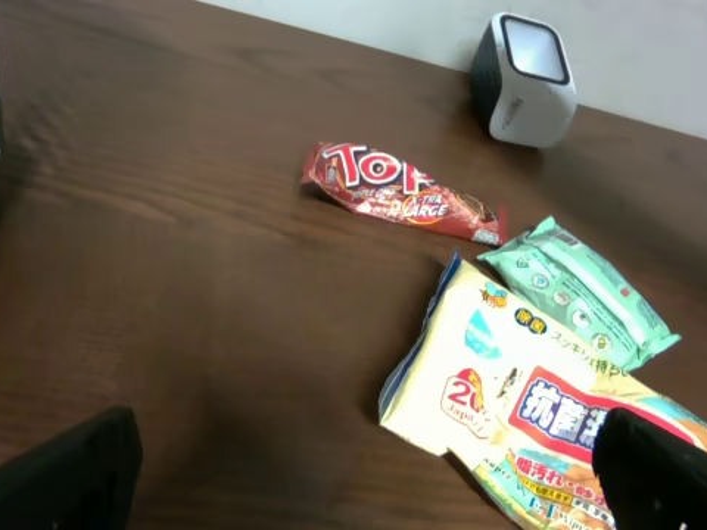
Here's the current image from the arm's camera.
**Suppose the red wrapper got nudged directly away from the pale green packet located at (556, 271). Would it move to the right or left in the image?**
left

**With y measured upward from the image's bottom edge, which of the pale green packet located at (556, 271) or the red wrapper comes first when sorting by y descending?**
the red wrapper

**Cropping away the upper part of the picture bit by bit, which of the pale green packet located at (556, 271) or the red wrapper is the last to remain?**
the pale green packet

**Which side of the red wrapper, right or left, should a spoon go if it must sit between the red wrapper and the pale green packet located at (556, 271) in the picture?**
right

